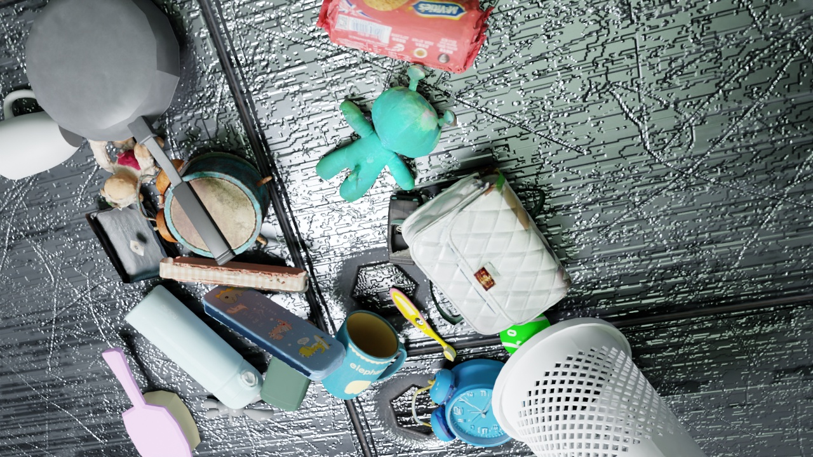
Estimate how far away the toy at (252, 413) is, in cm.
88.2
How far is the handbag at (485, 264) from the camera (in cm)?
67.9
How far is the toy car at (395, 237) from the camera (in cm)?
72.2
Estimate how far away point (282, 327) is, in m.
0.730
